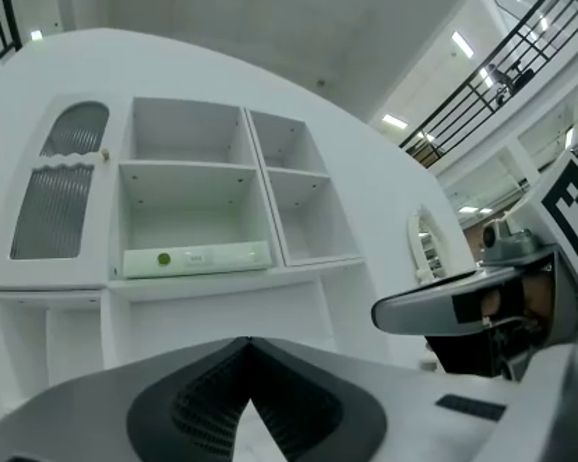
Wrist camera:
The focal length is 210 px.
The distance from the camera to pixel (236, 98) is 116 cm.
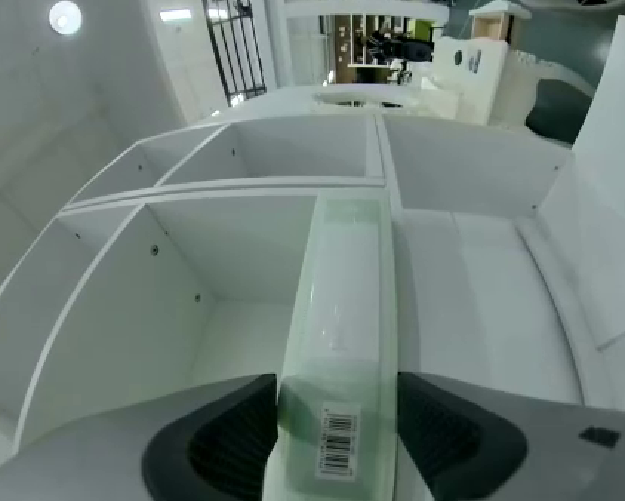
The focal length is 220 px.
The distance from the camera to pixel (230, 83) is 412 cm.
